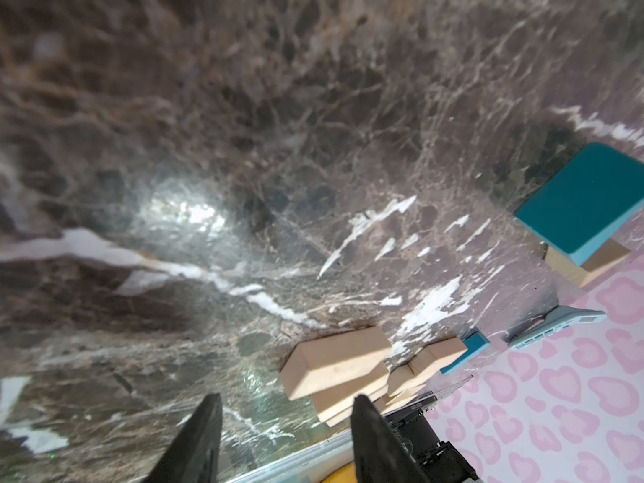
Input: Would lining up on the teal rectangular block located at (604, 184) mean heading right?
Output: Yep.
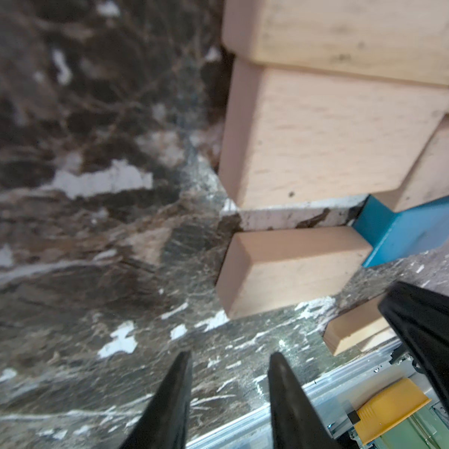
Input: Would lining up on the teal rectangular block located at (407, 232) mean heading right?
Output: Yep.
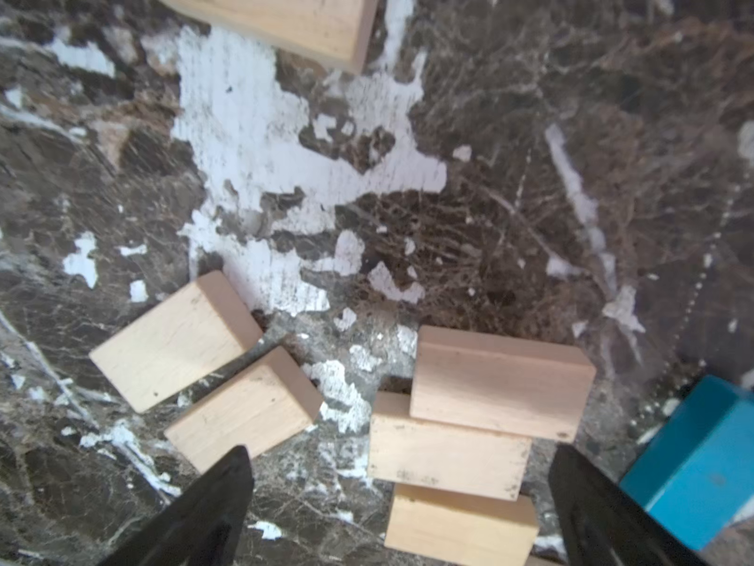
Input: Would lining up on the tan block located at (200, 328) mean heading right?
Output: Nope.
